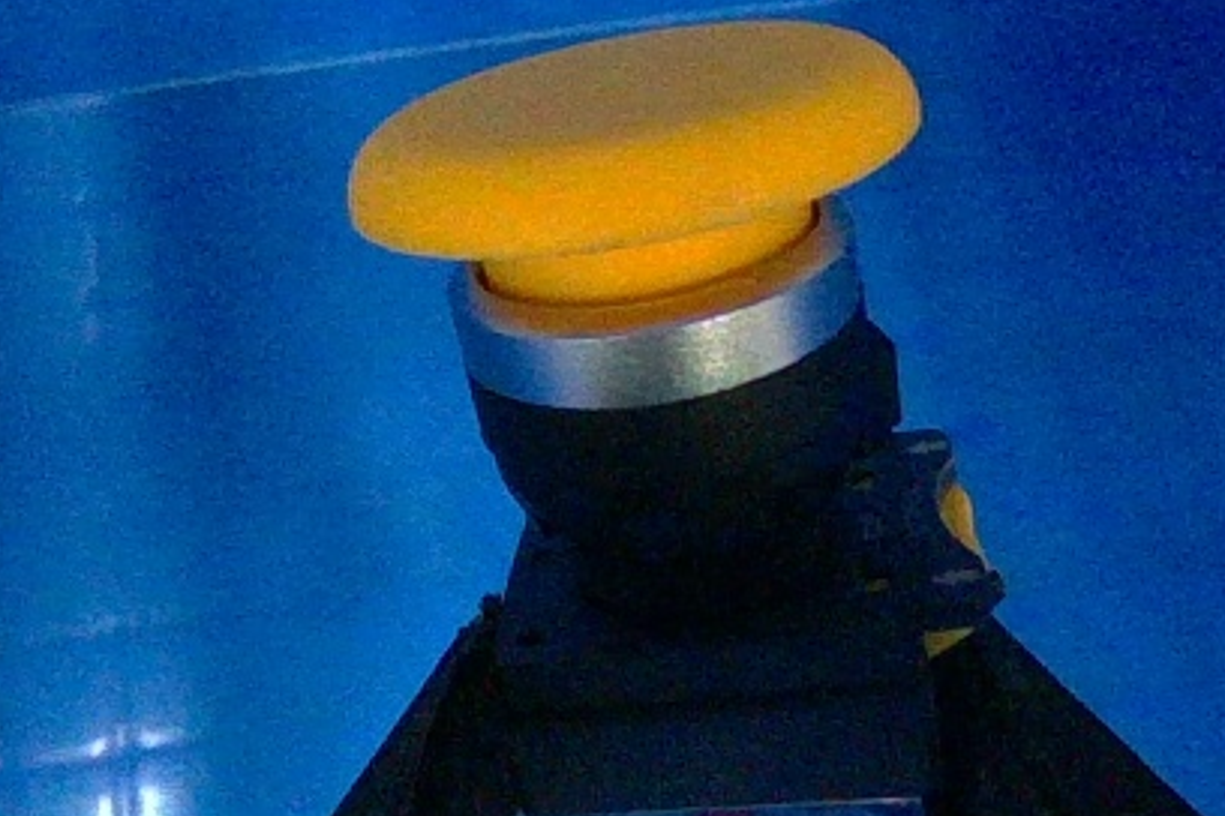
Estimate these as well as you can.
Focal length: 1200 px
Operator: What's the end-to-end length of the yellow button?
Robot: Around 38 mm long.
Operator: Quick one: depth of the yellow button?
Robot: The depth is 72 mm.
